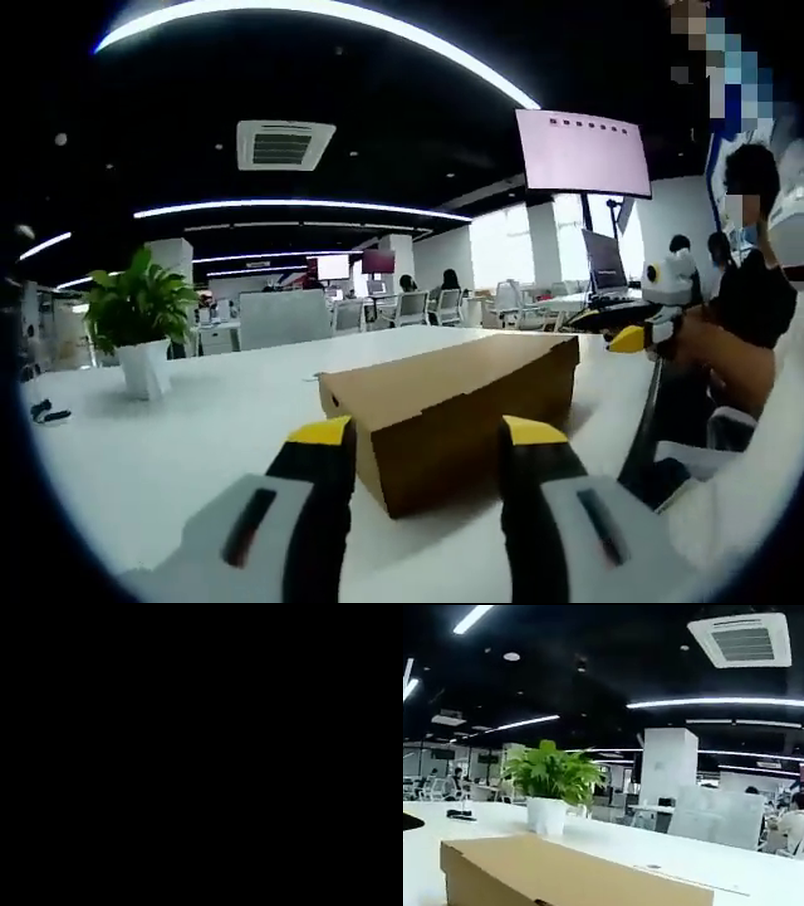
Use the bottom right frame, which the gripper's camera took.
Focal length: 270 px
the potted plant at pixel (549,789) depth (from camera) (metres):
0.89
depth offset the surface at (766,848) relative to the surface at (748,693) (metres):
-1.11
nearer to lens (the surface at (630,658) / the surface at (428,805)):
surface at (428,805)
